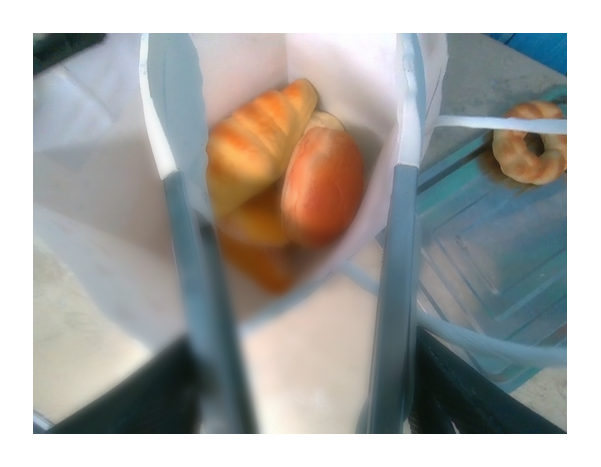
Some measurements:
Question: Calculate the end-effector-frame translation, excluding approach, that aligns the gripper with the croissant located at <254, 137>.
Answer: Left by 4.0 centimetres; up by 2.0 centimetres

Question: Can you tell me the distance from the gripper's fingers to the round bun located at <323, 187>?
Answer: Approximately 14.5 centimetres

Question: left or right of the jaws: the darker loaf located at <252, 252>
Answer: Left

